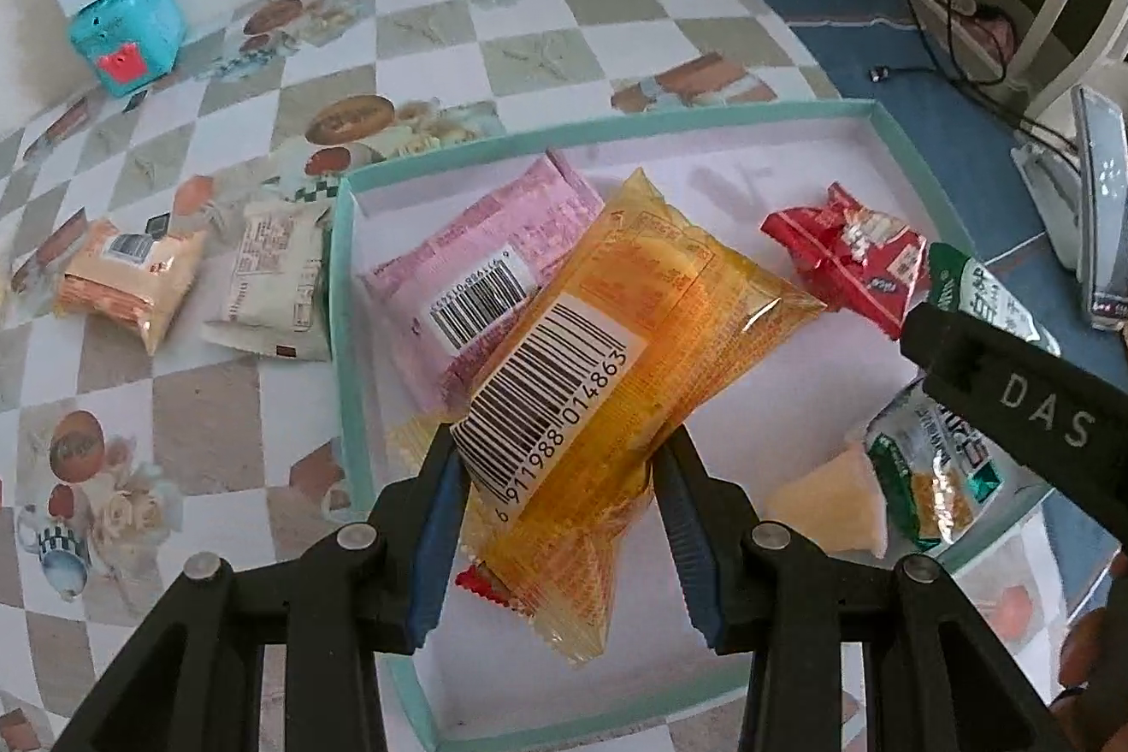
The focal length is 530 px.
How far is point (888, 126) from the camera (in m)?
0.244
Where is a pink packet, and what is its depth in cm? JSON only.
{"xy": [457, 293], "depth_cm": 18.2}
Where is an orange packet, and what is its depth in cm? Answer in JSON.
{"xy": [652, 316], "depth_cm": 11.1}
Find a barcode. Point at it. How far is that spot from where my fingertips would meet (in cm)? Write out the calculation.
Where the fingertips would meet: at (556, 440), depth ≈ 13.1 cm
Barcode: at (575, 355), depth ≈ 10.8 cm
Forward = object depth − fingertip depth = 10.8 − 13.1 = -2.3 cm
Right of the fingertips ≈ 0.4 cm
Down from the fingertips ≈ -2.4 cm
Distance = √(forward² + right² + down²) = √((-2.3)² + 0.4² + (-2.4)²) = 3.3 cm
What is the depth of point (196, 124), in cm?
27.9
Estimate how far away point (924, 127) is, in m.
0.286
